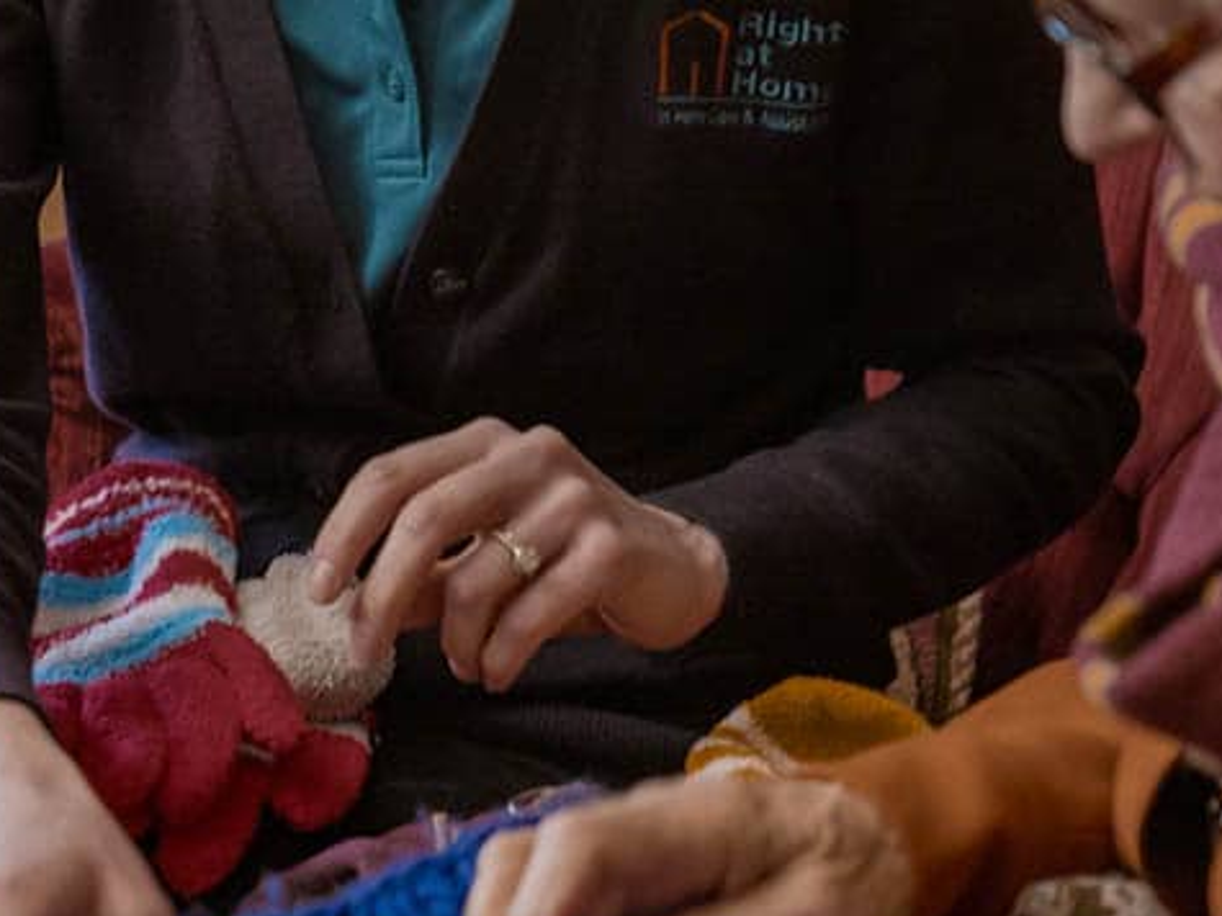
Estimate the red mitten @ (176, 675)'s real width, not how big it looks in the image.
around 89 mm

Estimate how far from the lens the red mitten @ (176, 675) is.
around 1596 mm

